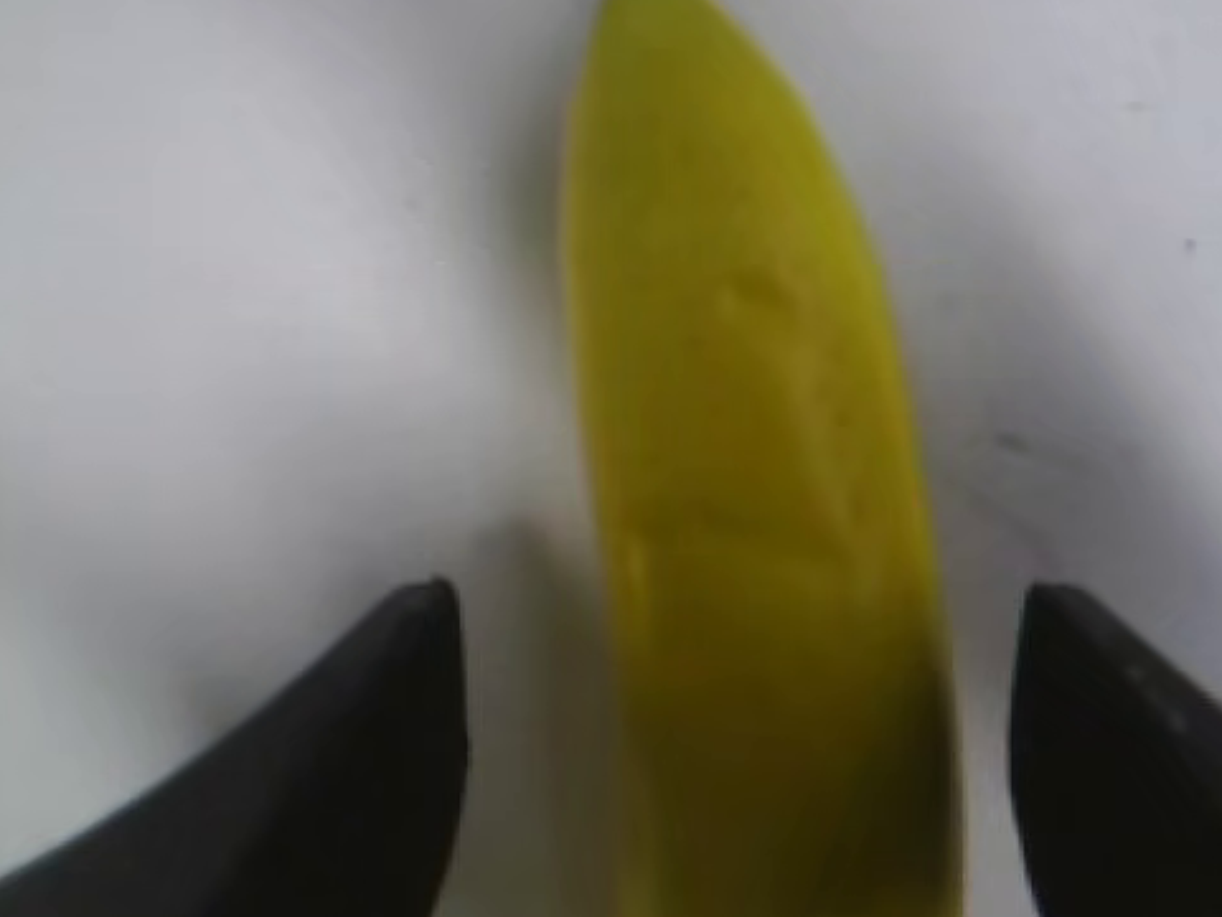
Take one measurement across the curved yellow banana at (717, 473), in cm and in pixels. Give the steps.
Real size: about 3.1 cm
Endpoints: (593, 483), (920, 458)
Size in pixels = sqrt((920 - 593)^2 + (483 - 458)^2) = 328 px
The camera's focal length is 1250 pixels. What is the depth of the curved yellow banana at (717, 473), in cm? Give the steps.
Distance from the camera = focal length * real size / size in pixels = 1250 * 3.1 / 328 = 11.8 cm
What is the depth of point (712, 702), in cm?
10.8
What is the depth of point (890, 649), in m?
0.11
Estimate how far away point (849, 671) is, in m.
0.11
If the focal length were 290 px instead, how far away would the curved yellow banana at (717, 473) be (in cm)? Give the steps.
Distance from the camera = focal length * real size / size in pixels = 290 * 3.1 / 328 = 2.7 cm
